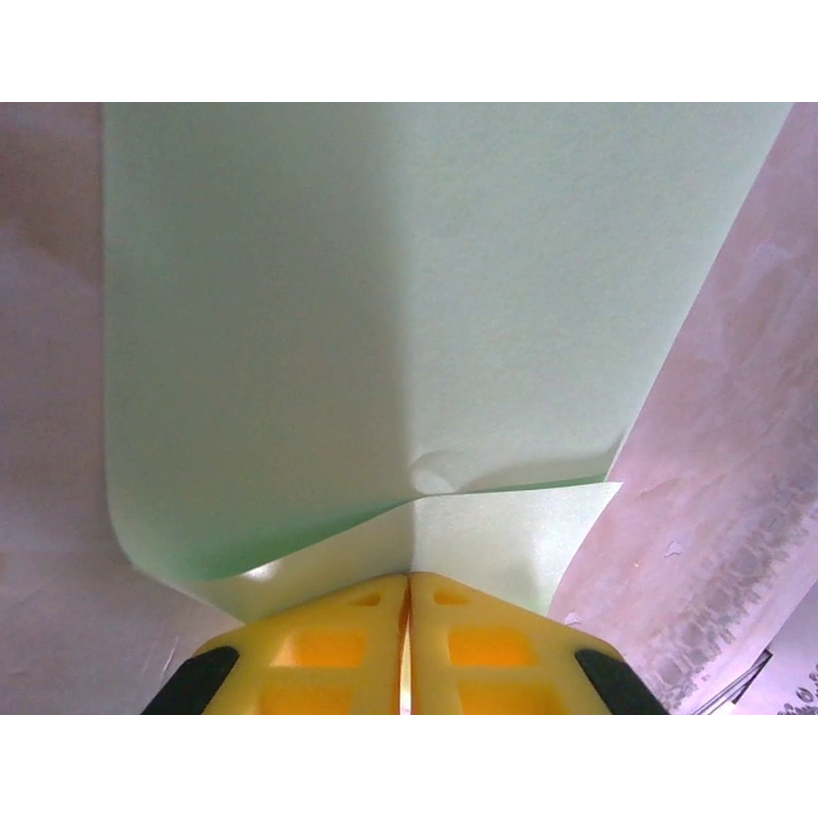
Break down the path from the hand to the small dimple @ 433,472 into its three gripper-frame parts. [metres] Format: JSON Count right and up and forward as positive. {"right_m": 0.005, "up_m": 0.027, "forward_m": 0.000}
